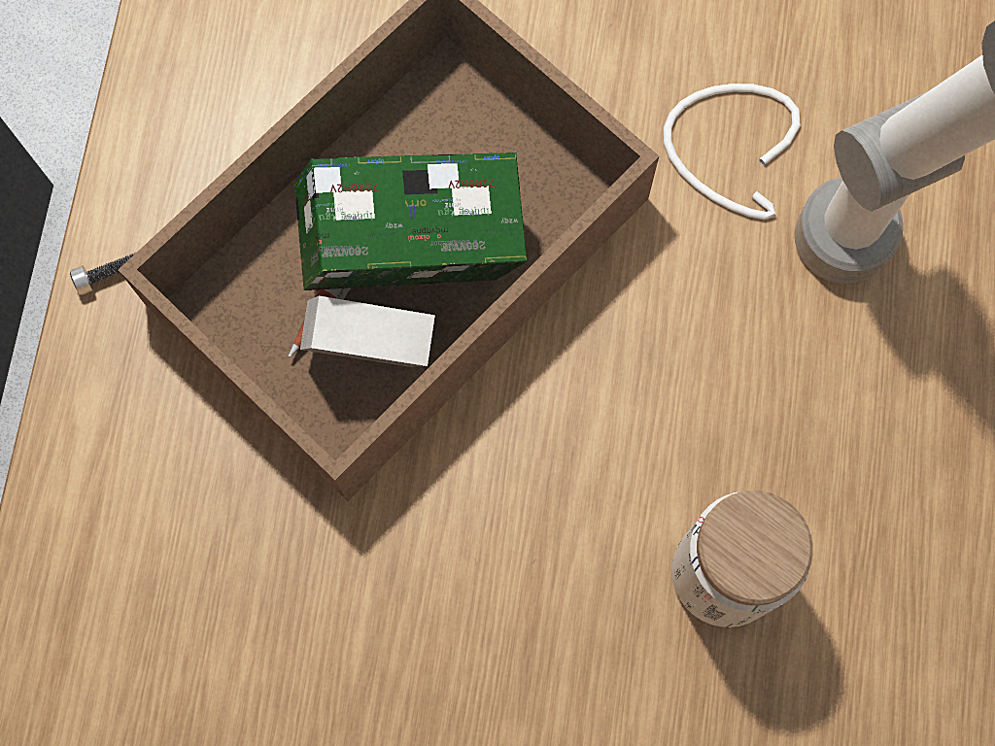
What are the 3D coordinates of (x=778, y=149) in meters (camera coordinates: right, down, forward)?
(0.200, -0.159, 1.032)

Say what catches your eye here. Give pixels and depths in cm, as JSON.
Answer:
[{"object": "block", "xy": [367, 331], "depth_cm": 93.4}, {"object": "jar", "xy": [742, 559], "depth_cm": 83.7}]

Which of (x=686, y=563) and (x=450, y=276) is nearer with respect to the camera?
(x=686, y=563)

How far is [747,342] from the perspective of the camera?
1001mm

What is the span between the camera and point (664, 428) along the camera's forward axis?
98.6 centimetres

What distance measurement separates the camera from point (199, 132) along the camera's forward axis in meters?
1.04

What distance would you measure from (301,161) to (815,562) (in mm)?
447

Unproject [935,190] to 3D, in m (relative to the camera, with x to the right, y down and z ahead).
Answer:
(0.310, -0.129, 1.030)

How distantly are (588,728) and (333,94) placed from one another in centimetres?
45.2

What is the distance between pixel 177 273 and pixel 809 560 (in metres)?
0.46

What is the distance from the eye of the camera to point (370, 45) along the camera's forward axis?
0.98 meters

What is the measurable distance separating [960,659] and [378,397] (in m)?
0.42

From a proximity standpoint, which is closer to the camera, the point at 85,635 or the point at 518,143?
the point at 85,635

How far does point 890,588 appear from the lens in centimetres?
95.7

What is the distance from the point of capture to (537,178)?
3.381 ft

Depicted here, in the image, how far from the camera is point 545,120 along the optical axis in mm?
1039

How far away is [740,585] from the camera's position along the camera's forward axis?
0.83 metres

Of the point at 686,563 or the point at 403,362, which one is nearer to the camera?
the point at 686,563
